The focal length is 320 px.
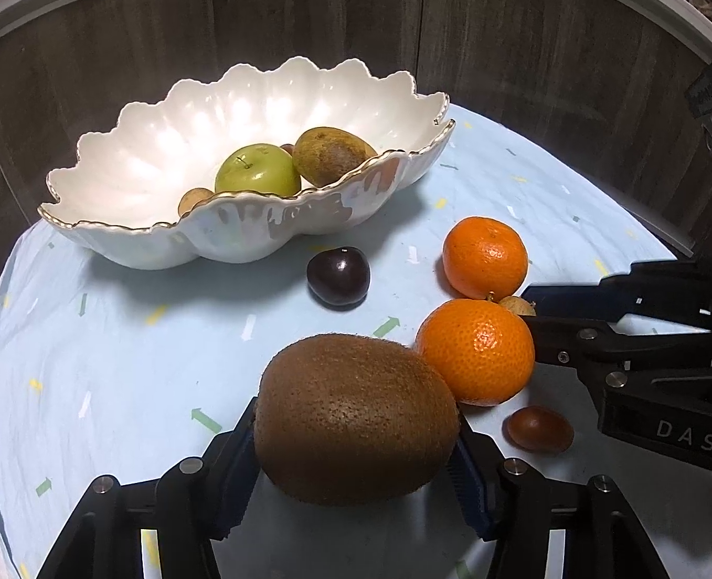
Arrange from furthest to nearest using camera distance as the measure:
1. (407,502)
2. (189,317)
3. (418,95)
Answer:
(418,95)
(189,317)
(407,502)

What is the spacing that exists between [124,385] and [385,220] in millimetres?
173

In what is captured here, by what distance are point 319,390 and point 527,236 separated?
7.28 inches

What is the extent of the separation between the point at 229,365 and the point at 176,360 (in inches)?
1.08

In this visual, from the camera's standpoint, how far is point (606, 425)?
0.059 m

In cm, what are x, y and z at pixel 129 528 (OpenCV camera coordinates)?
(-5.7, 5.8, 4.8)

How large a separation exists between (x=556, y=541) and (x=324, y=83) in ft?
1.215

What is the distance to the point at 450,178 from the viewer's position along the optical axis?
238 millimetres

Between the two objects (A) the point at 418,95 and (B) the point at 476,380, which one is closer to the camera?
(B) the point at 476,380

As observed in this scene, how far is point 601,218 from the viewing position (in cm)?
22.0

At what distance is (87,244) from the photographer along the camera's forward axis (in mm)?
105

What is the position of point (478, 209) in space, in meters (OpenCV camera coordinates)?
(0.086, -0.058, 0.213)

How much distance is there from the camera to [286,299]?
0.510 feet

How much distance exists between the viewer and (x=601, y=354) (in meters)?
0.079

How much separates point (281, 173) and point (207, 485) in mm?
141

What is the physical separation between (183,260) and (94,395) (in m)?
0.081

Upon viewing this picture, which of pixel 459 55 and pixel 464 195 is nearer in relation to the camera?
pixel 464 195

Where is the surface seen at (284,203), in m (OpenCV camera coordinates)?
(-0.025, -0.031, 0.110)

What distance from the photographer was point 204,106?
0.258 meters

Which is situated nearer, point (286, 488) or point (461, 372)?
point (286, 488)

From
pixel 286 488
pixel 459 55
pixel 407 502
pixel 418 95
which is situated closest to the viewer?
pixel 286 488

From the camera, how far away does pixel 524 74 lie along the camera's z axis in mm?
337

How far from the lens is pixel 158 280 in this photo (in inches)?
6.34
